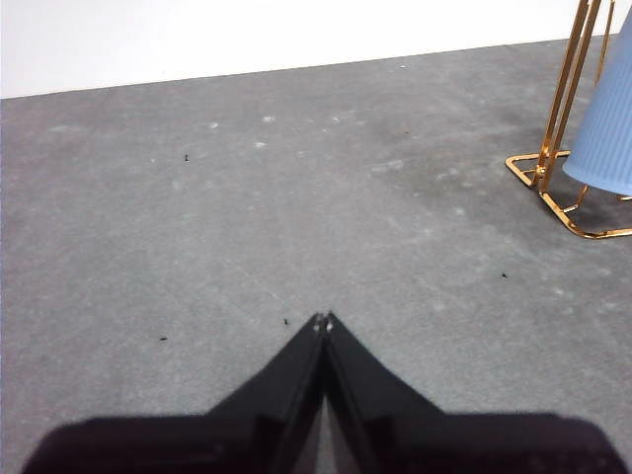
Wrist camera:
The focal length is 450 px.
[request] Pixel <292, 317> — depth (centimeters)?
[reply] 27.8 cm.
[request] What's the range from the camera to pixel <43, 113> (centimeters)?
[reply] 58.4 cm.
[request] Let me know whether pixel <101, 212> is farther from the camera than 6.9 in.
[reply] Yes.
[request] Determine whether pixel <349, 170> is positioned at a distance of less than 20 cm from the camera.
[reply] No.
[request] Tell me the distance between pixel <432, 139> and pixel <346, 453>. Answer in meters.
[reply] 0.418 m.
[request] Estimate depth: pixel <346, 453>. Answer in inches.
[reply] 3.6 in.
